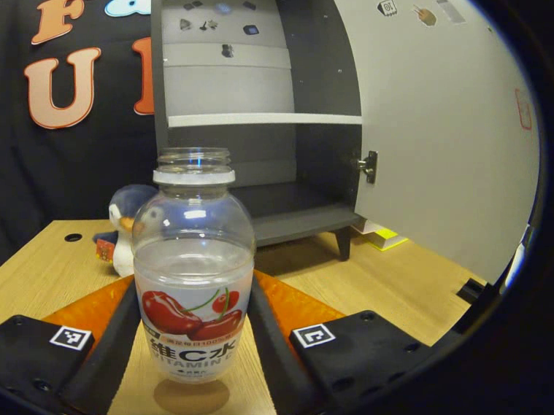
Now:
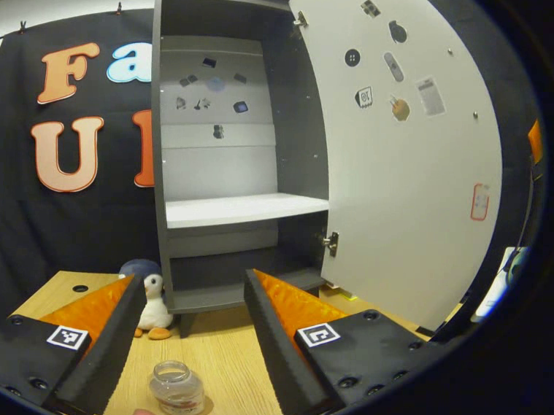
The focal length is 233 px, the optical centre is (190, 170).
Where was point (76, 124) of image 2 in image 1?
[71, 57]
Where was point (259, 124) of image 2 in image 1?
[272, 47]
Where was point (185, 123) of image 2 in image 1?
[190, 42]
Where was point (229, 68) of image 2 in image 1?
out of view
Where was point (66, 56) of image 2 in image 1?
[62, 1]
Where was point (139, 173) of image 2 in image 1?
[139, 100]
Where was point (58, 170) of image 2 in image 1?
[52, 105]
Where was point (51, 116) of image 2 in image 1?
[45, 54]
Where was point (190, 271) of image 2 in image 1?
hidden
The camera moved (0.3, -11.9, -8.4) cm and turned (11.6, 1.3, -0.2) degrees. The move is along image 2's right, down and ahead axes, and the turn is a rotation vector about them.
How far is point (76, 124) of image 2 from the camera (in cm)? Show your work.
In image 1: (71, 57)
Lens distortion: too large to triangulate
Depth ≈ 87.9 cm
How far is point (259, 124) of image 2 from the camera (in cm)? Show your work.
In image 1: (272, 47)
Lens distortion: too large to triangulate
Depth ≈ 76.1 cm
